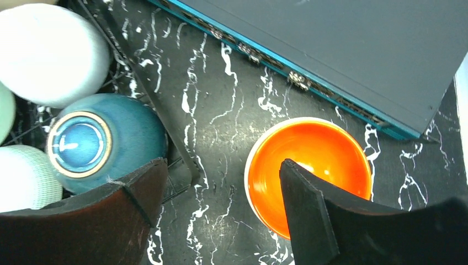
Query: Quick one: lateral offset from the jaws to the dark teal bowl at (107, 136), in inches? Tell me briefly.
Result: For the dark teal bowl: 4.2 inches left.
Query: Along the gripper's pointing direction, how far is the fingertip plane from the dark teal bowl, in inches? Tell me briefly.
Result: Roughly 2.2 inches.
